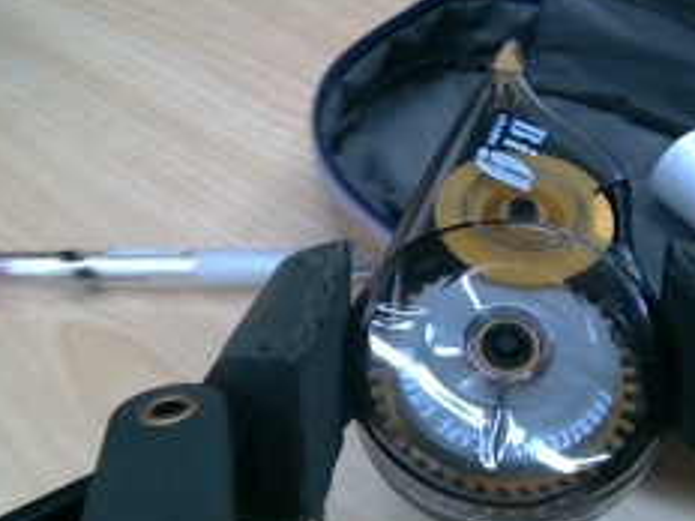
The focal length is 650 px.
Straight-line distance, the worktop at (121, 73) to the spot at (16, 291): 11.1 cm.
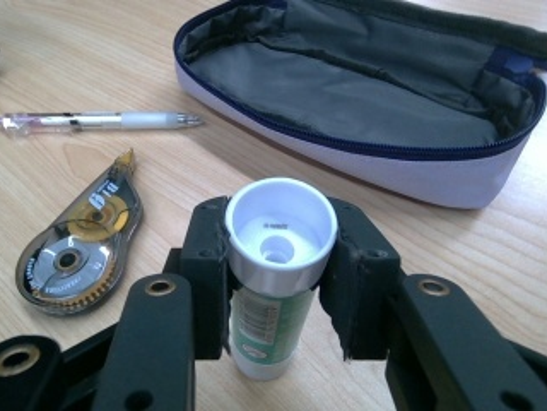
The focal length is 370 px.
Straight-line distance, the glue stick at (281, 225) to the correction tape dispenser at (74, 252): 12.2 cm.
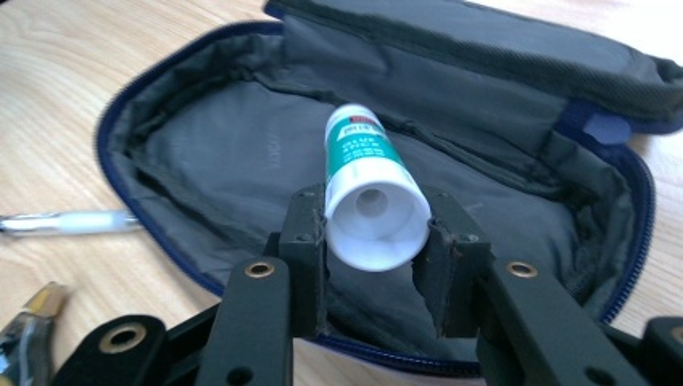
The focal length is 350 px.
Straight-line distance, the pen at (71, 222) to the open pencil case at (200, 153): 7.3 cm.
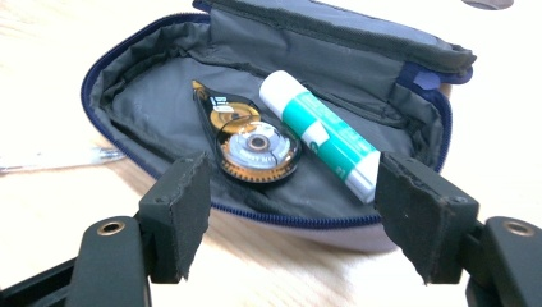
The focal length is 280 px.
Straight-line distance, the glue stick at (322, 131) to the roller at (253, 145): 3.9 cm.
